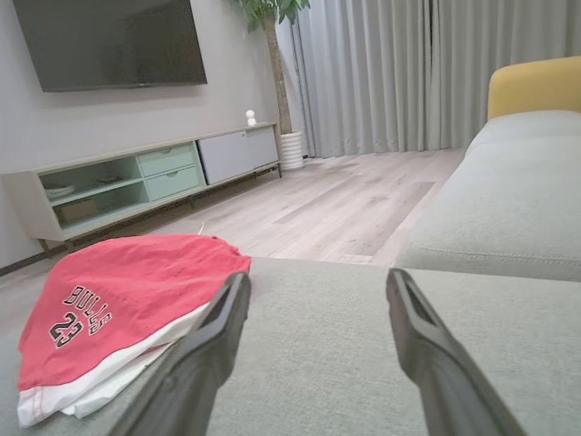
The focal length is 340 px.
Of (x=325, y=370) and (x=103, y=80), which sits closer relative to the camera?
(x=325, y=370)

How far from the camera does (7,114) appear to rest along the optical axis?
185.1 centimetres

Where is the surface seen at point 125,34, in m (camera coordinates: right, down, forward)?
(-1.026, -1.139, 2.295)

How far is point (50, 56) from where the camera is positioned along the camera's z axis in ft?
6.36

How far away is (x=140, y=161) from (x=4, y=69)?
0.75 metres

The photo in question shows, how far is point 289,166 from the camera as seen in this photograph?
11.507 ft

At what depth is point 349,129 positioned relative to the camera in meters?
3.91

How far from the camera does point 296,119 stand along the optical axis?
13.368 feet

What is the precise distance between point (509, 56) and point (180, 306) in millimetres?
3570

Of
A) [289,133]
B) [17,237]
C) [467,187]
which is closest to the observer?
[467,187]

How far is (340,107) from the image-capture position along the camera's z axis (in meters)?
3.88

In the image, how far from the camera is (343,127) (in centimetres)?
393.2

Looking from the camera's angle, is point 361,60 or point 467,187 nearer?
point 467,187

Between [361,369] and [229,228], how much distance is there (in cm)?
181.9

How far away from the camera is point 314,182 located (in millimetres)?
2851

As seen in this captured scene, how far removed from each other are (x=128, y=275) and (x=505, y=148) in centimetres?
116.3

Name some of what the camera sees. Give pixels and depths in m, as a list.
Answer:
- garment [112,296]: 0.371 m
- low TV cabinet [146,177]: 2.150 m

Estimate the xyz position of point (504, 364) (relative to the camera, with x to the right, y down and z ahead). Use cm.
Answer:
(15.8, 10.8, 23.2)
